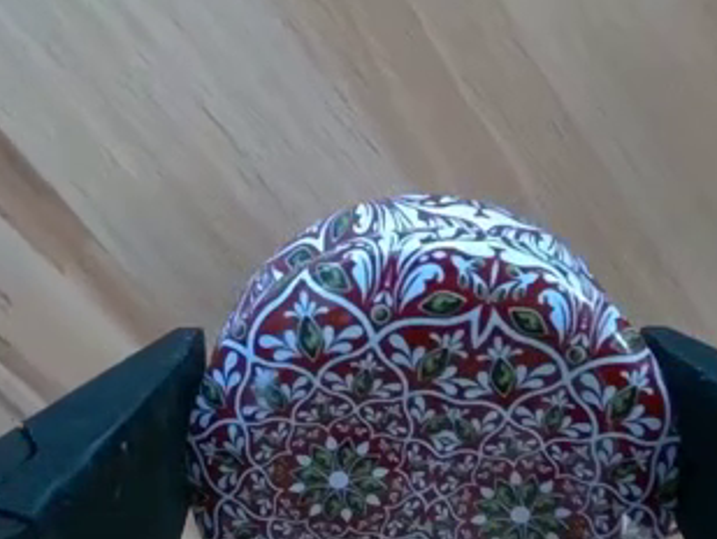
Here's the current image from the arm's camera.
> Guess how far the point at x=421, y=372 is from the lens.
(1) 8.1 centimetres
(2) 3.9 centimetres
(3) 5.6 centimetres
(1)
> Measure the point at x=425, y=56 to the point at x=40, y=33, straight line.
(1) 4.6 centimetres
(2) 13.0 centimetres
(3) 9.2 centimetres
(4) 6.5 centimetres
(4)
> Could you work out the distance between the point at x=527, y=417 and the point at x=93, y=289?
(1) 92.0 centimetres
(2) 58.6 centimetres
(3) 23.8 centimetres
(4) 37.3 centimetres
(3)
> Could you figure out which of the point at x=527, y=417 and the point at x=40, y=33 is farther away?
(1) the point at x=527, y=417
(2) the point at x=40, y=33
(2)
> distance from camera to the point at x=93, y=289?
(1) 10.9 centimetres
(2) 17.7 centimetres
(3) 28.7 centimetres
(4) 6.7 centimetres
(3)
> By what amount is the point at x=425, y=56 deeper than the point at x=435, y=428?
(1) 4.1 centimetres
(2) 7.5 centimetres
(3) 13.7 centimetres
(1)
